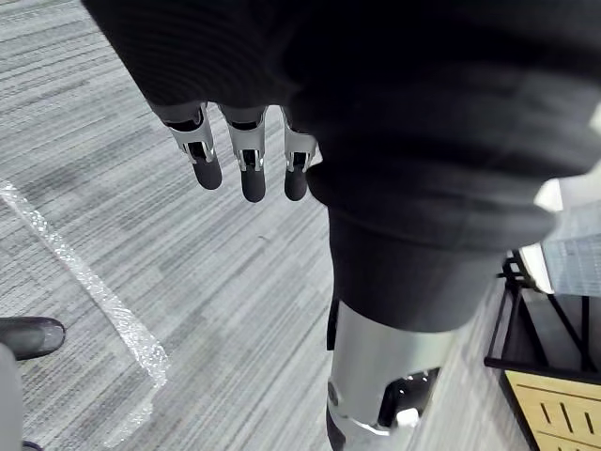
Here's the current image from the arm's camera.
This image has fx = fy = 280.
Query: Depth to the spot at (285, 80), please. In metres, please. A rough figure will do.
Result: 0.06
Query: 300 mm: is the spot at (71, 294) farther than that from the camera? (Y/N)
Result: Y
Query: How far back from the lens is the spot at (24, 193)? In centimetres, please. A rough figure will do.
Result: 49
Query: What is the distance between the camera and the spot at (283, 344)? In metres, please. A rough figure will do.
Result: 0.71
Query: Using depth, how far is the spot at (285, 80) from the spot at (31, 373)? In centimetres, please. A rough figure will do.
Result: 64
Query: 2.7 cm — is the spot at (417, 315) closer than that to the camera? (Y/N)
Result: N
